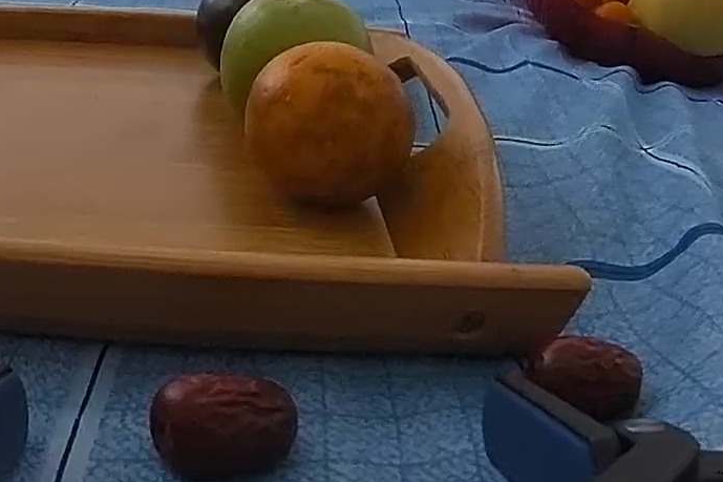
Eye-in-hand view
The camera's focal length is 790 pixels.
Q1. If the dark purple-brown round fruit near (216, 426) stays put, does the wooden tray near (30, 170) need a nudge closer to the camera or farther from the camera to meet it?
A1. closer

Q2. At a 1 cm opening, is the dark purple-brown round fruit near (216, 426) too wide for the gripper fingers?
A2. yes

Q3. Looking at this image, is the dark purple-brown round fruit near (216, 426) placed to the right or the left of the wooden tray near (30, 170)?
A3. right

Q4. If the robot picked up the dark purple-brown round fruit near (216, 426), which way would it have to carry it in the image to reach the wooden tray near (30, 170), down or up?
A4. up

